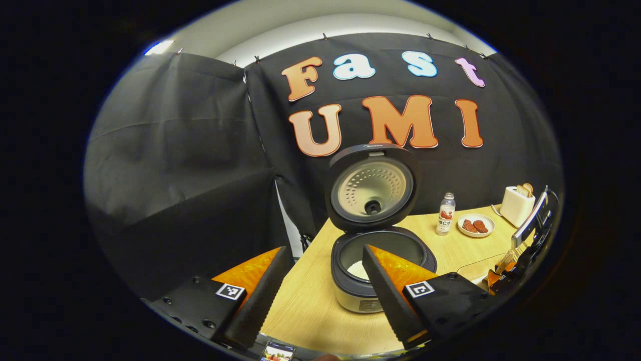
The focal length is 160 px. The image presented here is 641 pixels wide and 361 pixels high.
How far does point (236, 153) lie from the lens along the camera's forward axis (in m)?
0.800

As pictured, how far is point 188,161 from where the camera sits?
1.654 ft

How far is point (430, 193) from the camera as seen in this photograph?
69.9cm

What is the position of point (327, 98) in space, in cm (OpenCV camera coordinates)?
(4.0, -53.6, 79.0)

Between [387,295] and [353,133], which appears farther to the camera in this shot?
[353,133]

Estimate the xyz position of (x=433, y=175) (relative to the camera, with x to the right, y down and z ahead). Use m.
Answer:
(0.579, -0.039, 0.671)

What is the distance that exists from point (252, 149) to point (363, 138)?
677mm

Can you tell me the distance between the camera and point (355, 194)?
38.5cm

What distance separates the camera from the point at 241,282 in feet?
0.250

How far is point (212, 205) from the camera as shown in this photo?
596mm

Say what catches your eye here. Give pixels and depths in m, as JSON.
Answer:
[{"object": "little white rice", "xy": [358, 269], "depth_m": 0.373}]

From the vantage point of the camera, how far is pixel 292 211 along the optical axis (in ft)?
3.916

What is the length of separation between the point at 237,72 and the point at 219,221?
46.66 inches

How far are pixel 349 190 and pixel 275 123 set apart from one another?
0.862 m

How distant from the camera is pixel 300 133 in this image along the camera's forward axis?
932 mm

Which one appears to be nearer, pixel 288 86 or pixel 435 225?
pixel 435 225

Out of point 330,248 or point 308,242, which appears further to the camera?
point 308,242

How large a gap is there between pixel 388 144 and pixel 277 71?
1053mm
